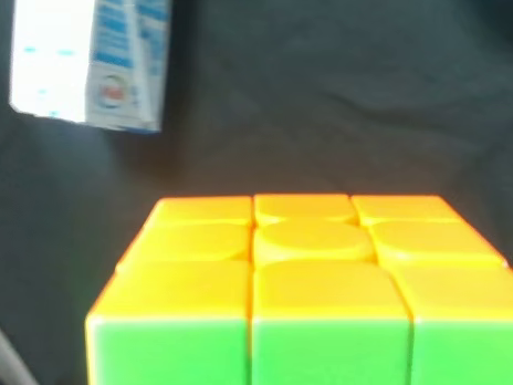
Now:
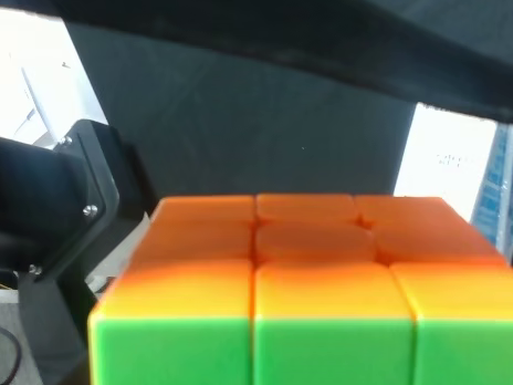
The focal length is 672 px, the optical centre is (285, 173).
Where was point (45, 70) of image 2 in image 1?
out of view
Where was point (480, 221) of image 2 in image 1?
[108, 43]
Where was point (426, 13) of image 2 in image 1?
out of view
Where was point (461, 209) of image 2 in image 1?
[83, 30]
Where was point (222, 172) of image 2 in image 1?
out of view
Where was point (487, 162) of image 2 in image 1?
out of view
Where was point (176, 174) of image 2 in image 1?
out of view
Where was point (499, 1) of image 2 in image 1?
out of view
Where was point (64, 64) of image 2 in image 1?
out of view
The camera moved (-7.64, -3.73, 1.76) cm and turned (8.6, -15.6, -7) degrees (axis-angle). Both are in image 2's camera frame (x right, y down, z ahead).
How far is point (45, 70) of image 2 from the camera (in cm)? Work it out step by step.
In image 1: out of view, so can't triangulate
Depth ≈ 104.0 cm
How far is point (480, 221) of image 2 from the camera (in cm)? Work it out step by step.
In image 1: (108, 43)
Lens distortion: small
With the camera's turn undone = (108, 43) rotated by (-8.6, 15.6, 7) degrees = (306, 140)
Disparity in x = 306 - 480 = -174 px
Pixels from centre = 306 - 285 = 21 px
Depth = (focal length · move right - pixels from centre · move ahead) / disparity = (672 · (-7.64) - 21 · 1.76) / (-174) = (-5134.08 - 36.96) / (-174) = -5171.04 / (-174) = 29.7 cm
